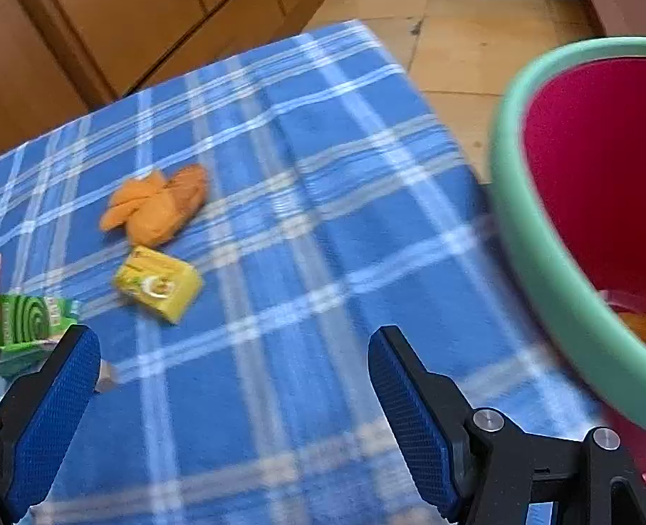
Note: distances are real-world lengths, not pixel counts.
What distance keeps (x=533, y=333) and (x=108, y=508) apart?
0.611 feet

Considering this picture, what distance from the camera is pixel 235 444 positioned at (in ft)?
0.531

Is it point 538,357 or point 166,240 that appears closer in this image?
point 538,357

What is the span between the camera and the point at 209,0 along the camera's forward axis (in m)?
1.008

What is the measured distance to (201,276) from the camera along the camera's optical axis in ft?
0.712

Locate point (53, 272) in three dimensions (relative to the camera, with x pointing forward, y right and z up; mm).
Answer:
(245, -171, -10)

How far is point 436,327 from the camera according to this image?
0.567 feet

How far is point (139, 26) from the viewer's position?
0.821 metres

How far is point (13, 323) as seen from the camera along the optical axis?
0.688ft

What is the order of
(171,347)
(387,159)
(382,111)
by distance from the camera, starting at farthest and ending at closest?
(382,111) > (387,159) > (171,347)

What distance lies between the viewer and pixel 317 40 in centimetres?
34.7

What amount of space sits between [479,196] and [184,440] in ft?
0.567

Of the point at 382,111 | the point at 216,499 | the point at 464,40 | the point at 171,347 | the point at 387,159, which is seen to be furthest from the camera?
the point at 464,40

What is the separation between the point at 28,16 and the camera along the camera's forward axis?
621mm

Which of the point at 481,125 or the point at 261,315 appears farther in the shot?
the point at 481,125

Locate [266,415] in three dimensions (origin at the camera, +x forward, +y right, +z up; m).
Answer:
(0.167, -0.020, -0.061)

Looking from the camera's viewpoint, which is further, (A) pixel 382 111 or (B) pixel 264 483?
(A) pixel 382 111

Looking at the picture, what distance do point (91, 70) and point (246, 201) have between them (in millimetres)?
745

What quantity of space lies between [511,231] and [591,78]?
0.153 meters

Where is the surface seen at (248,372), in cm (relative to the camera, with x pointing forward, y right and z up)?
(18.0, -3.0, -4.7)

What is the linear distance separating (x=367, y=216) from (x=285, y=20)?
4.752 ft

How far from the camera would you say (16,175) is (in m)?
0.340

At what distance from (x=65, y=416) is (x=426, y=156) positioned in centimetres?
20.7
